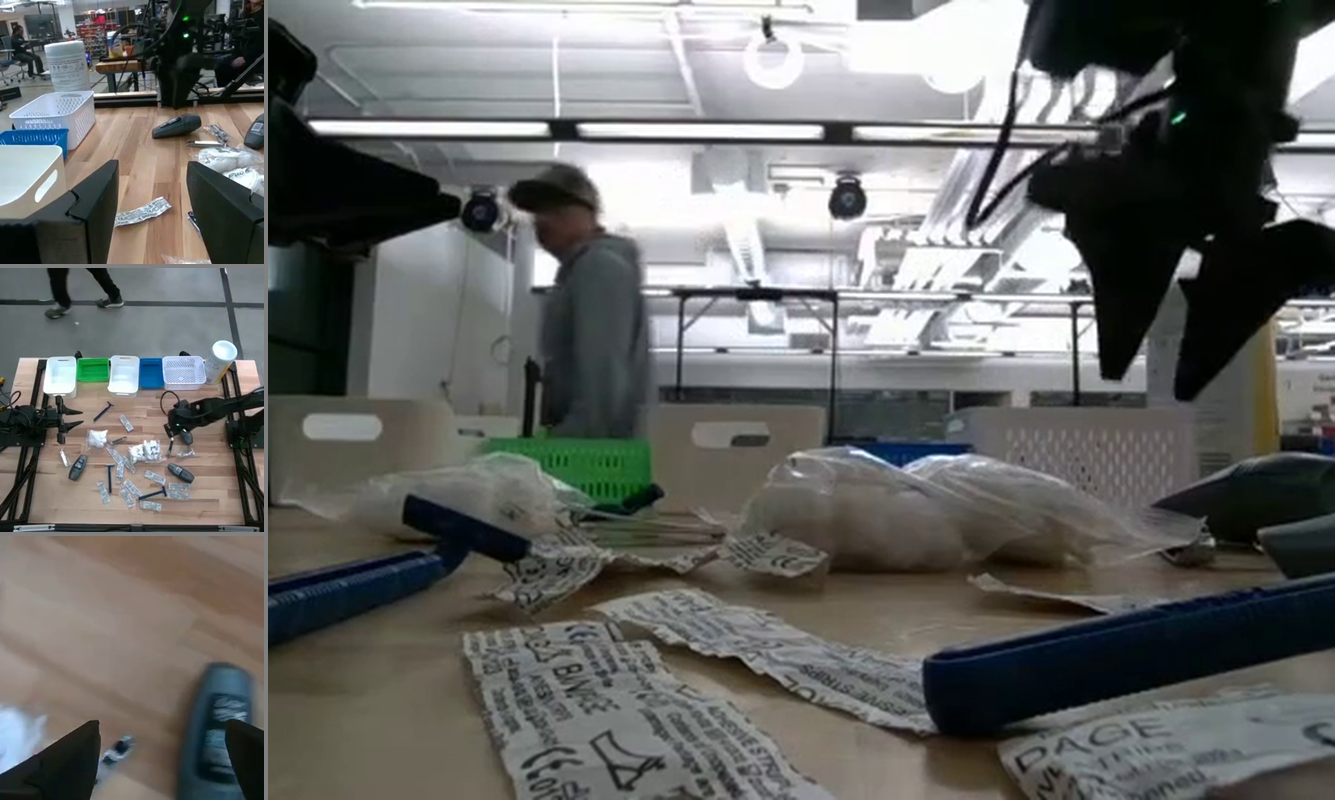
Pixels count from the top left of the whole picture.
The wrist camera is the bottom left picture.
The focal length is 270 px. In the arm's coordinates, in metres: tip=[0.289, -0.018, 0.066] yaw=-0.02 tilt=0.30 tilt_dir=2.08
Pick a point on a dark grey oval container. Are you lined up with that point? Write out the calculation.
Dark grey oval container: pixel (217, 740)
Where the gripper would land: (174, 698)
Offset right in the picture ≈ 0.029 m
Offset up in the picture ≈ -0.025 m
Picture right, in the arm's axes = (cos(yaw), sin(yaw)) = (cos(-0.02), sin(-0.02)) = (1.000, -0.020)
Picture up, in the arm's axes = (-sin(yaw), cos(yaw)) = (0.020, 1.000)
Move = offset right × picture right + offset up × picture up = 0.029 × (1.000, -0.020) + (-0.025) × (0.020, 1.000) = (0.029, -0.026) m
Target = tip + move = (0.289, -0.018) + (0.029, -0.026) = (0.318, -0.044) m
Length of the move = √(0.029² + (-0.026)²) = 0.039 m
Lined up (within 0.02 m)? 0.039 ≥ 0.02, so no
